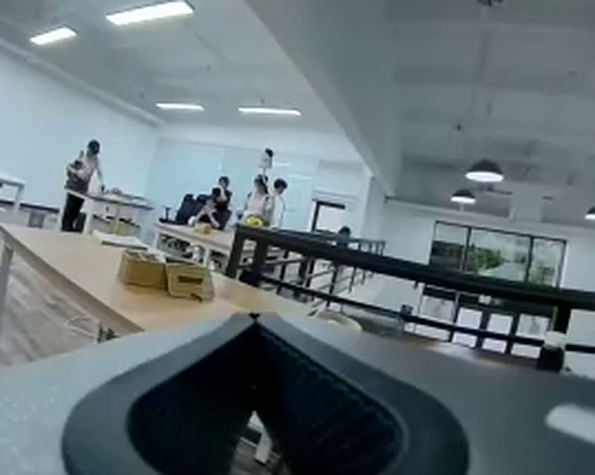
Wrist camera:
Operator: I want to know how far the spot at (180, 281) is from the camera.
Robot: 1.16 m
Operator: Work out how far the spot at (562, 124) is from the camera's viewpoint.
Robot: 4.58 m
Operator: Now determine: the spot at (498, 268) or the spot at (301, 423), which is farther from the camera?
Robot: The spot at (498, 268)
